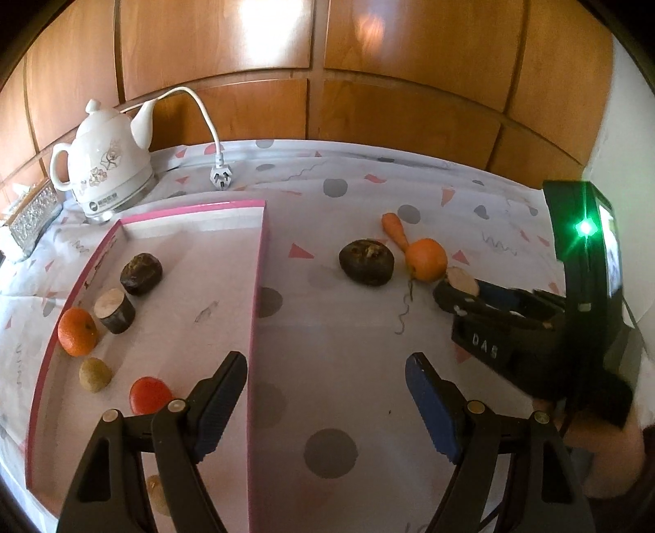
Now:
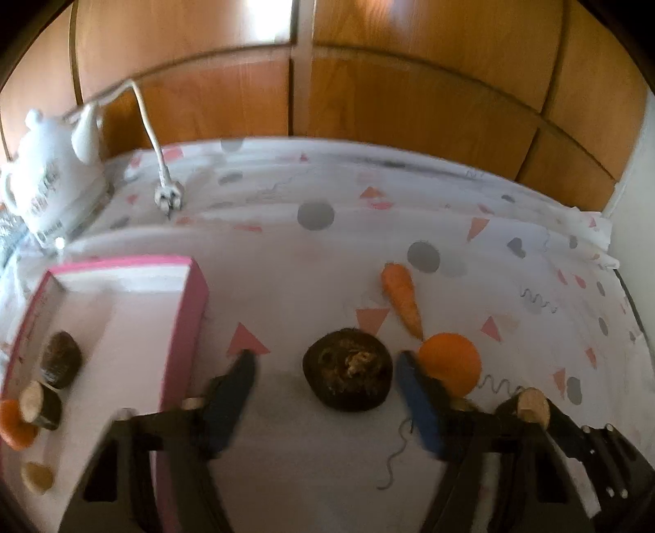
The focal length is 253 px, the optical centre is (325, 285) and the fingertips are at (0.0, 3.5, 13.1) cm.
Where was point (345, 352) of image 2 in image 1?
[364, 246]
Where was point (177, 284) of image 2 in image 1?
[250, 221]
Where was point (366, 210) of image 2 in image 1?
[368, 183]
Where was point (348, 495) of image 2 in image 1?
[377, 335]
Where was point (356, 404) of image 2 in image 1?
[374, 278]
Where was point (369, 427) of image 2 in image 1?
[384, 295]
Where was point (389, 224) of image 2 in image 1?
[384, 192]
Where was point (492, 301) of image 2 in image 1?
[461, 241]
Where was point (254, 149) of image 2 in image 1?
[280, 147]
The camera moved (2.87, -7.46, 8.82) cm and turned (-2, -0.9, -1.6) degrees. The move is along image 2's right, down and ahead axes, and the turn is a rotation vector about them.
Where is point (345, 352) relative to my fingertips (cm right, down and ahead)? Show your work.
In image 1: (364, 246)
Lens distortion: small
Without the rotation = (364, 246) rotated by (2, 0.9, 1.6) degrees = (370, 238)
Disparity in y = 238 − 352 = -114 px
Pixels from centre = 238 − 285 = -47 px
Depth = (focal length × move down − pixels from centre × move ahead) ÷ disparity = (253 × (-7.46) − (-47) × 8.82) ÷ (-114) = (-1887.38 − (-414.54)) ÷ (-114) = -1472.84 ÷ (-114) = 12.9 cm
Right of the camera = (x − centre x) × depth ÷ focal length = (345 − 325) × 12.9 ÷ 253 = 1.0 cm
Down from the camera = (y − centre y) × depth ÷ focal length = (352 − 285) × 12.9 ÷ 253 = 3.4 cm
Offset = (right, down, depth) − fingertips = (1.0, 3.4, 12.9) − (0.0, 3.5, 13.1) = (1.0, -0.1, -0.2) cm
Between the fingers? yes
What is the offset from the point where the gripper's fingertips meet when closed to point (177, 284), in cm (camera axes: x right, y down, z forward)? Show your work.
In image 1: (250, 221)
Lens distortion: too large to triangulate
Depth ≈ 15.0 cm
Right of the camera ≈ -10.0 cm
Down from the camera ≈ -0.1 cm
Offset = (right, down, depth) − fingertips = (-10.0, -0.1, 15.0) − (0.0, 3.5, 13.1) = (-10.0, -3.6, 1.9) cm
Between the fingers? no
